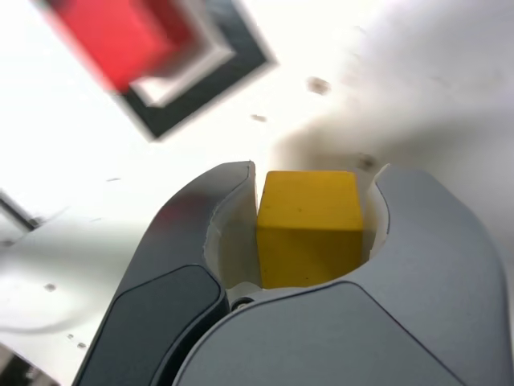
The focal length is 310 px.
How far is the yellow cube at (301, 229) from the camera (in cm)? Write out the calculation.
Real size ~ 3.7 cm
Endpoints: (257, 229), (363, 229)
Size in the image = 363 - 257 = 106 px
Depth = focal length * real size / size in the image = 310 * 3.7 / 106 = 10.8 cm
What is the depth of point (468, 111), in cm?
16.1
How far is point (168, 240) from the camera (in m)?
0.084
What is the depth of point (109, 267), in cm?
30.4
